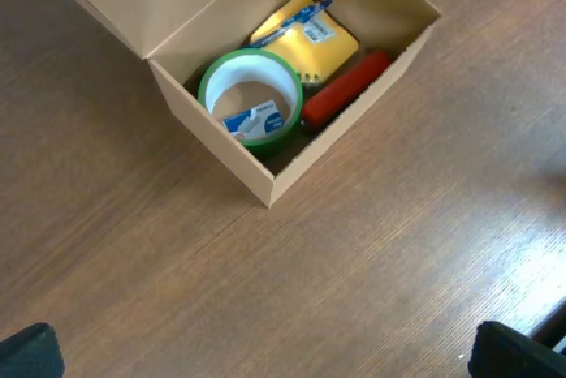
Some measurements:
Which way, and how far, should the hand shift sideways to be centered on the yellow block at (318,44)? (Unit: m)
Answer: right: 0.045
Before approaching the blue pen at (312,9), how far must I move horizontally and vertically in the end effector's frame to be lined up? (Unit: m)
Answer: right: 0.039; up: 0.052
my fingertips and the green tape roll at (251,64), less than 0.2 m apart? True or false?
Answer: False.
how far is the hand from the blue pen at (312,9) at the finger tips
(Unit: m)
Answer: 0.378
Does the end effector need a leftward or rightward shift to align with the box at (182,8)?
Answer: left
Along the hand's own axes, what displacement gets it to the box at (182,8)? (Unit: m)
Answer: left: 0.069; up: 0.057; forward: 0.285
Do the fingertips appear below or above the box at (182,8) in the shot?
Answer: Below.
